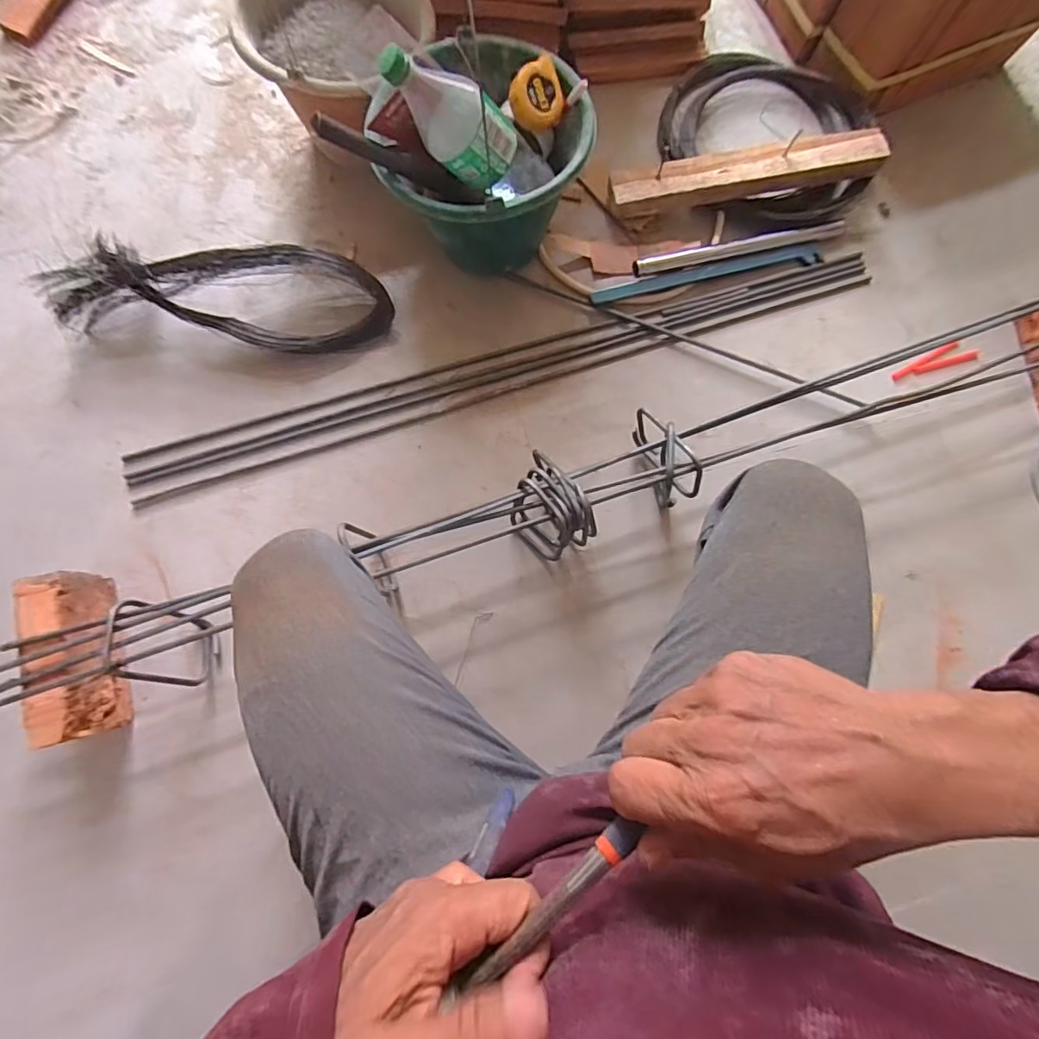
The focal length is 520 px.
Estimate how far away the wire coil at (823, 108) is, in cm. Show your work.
Opposite edges: (658, 122), (874, 122)
Physical span ≈ 35.4 cm
Apparent span = 874 − 658 = 216 px
Distance from the camera = focal length × physical span ÷ apparent span = 520 × 35.4 ÷ 216 = 85.2 cm
